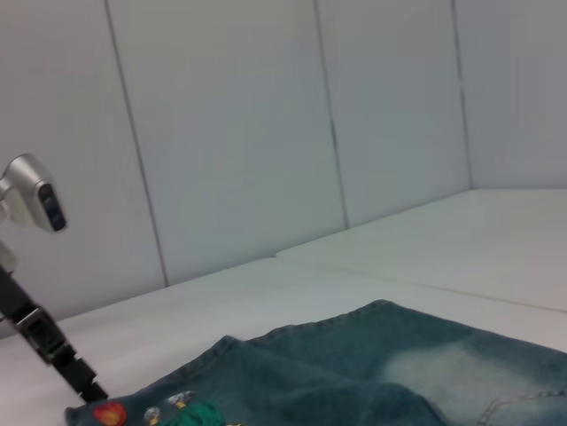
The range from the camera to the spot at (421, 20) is 117 centimetres.
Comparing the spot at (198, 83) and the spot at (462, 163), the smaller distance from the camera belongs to the spot at (198, 83).
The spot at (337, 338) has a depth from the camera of 56 centimetres.
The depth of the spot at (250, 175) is 99 centimetres.
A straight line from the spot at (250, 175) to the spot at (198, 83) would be 19 centimetres long.
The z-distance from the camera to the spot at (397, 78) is 115 centimetres.
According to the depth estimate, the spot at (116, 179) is 87 centimetres from the camera.
